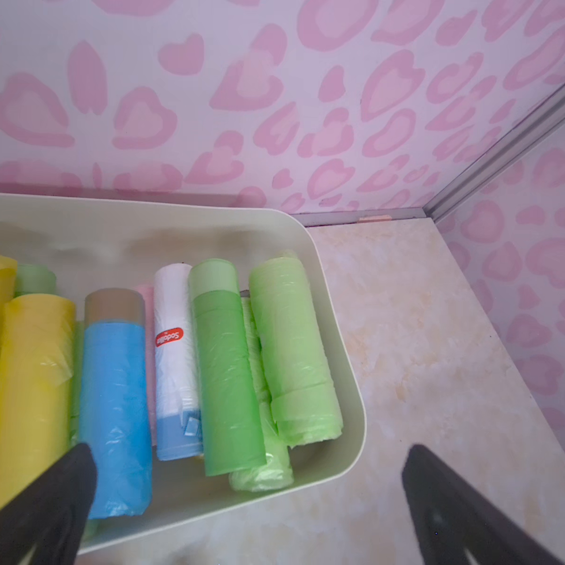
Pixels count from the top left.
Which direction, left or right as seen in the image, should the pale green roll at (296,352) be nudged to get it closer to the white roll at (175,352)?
left
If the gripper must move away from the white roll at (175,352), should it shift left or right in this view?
right
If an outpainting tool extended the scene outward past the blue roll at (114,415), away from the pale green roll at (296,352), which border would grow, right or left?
left
